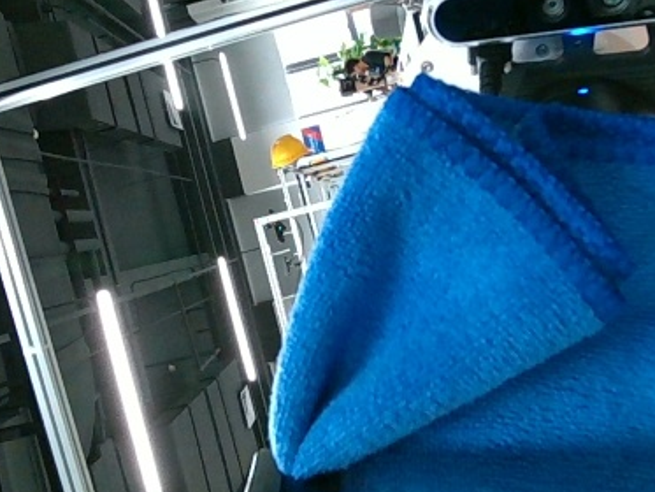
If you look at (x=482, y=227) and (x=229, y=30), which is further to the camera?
(x=229, y=30)

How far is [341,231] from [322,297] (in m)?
0.015

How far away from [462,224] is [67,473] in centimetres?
122.5

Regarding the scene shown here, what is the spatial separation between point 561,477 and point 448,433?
26mm

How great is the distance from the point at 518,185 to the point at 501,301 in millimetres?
24

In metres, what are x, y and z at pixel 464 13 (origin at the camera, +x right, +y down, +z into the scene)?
(0.049, -0.083, 0.240)

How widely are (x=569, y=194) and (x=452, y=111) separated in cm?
3.1

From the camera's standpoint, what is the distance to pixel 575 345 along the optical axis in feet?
0.480

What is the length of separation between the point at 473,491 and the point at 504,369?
0.093 feet

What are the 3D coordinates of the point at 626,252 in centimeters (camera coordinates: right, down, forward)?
(6.7, 0.1, 15.1)

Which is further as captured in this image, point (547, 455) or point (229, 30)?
point (229, 30)

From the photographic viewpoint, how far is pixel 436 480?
0.145m

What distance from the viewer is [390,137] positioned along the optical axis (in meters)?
0.146

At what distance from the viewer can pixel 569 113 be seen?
154 millimetres

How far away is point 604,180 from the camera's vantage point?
0.504 feet

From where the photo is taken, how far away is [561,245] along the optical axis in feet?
0.451

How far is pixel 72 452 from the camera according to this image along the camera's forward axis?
120.3 centimetres

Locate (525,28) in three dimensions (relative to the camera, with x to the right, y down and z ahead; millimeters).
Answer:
(71, -77, 239)

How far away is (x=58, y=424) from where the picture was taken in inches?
47.29

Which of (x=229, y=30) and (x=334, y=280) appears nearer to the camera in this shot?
(x=334, y=280)

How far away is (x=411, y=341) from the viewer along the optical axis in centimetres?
14.4
